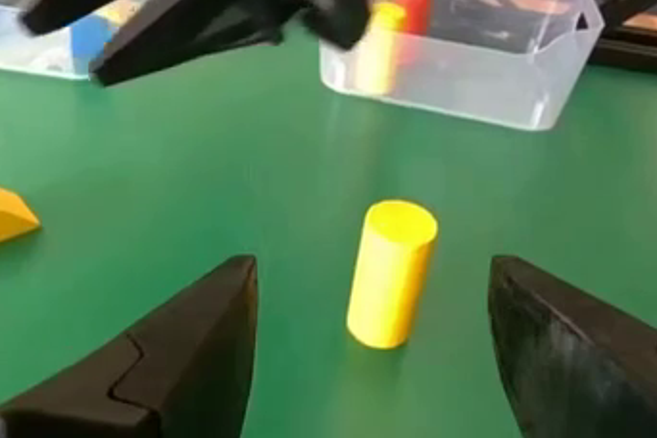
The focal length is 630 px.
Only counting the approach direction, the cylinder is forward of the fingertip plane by 0.123m.
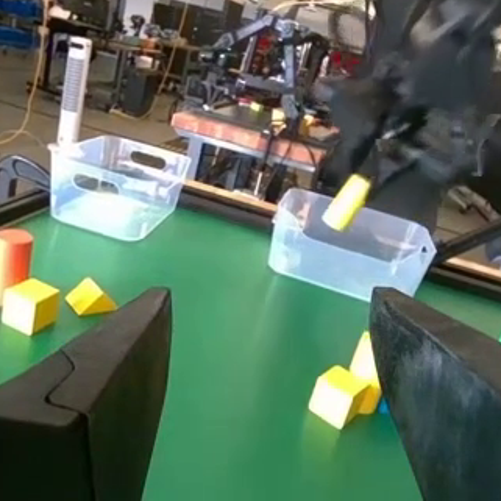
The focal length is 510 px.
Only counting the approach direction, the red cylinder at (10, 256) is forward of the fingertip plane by 0.281m.
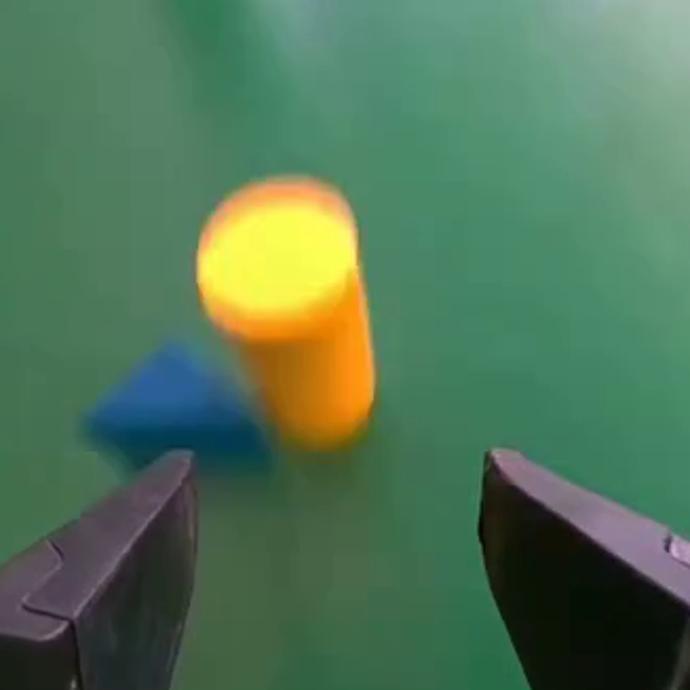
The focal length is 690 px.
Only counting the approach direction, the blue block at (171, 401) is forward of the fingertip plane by 0.043m.
